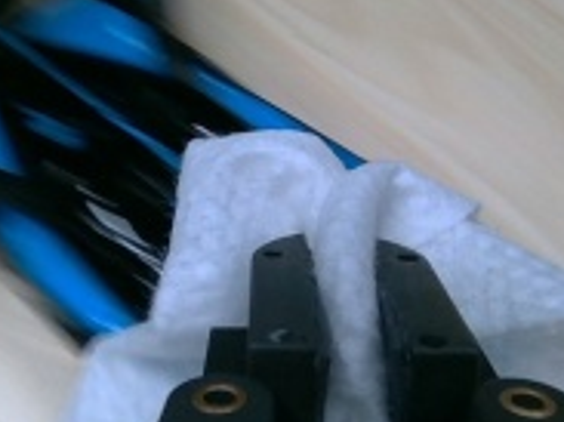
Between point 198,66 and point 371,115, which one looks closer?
point 198,66

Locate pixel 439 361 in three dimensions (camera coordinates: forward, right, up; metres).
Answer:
(0.070, 0.017, -0.016)

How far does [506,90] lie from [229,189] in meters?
0.10

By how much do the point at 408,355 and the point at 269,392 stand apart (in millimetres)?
15

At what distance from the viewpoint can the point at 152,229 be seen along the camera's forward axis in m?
0.13

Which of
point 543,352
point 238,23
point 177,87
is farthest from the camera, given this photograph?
point 238,23

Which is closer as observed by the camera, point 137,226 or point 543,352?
point 543,352

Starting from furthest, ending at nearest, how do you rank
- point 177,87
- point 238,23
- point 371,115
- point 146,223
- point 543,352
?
point 238,23 > point 371,115 > point 177,87 > point 146,223 > point 543,352

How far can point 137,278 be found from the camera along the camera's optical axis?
12.2 centimetres

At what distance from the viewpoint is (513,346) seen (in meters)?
0.10

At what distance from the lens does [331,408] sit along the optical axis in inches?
3.27

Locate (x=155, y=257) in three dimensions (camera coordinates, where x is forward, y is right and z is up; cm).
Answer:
(12.2, -2.3, -0.8)

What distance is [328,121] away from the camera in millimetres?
174

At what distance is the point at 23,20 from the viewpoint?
0.16 metres

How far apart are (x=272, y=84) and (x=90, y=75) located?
0.05 meters

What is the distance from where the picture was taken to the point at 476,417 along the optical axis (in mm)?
65

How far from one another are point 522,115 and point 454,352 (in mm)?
120

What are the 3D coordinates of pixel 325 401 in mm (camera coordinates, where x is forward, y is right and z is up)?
(78, 5, -22)

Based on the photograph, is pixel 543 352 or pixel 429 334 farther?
pixel 543 352

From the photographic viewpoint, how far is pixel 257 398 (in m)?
0.07

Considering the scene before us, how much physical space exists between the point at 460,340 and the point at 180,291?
0.156 ft

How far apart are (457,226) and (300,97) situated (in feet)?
0.25

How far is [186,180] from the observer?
0.408 ft
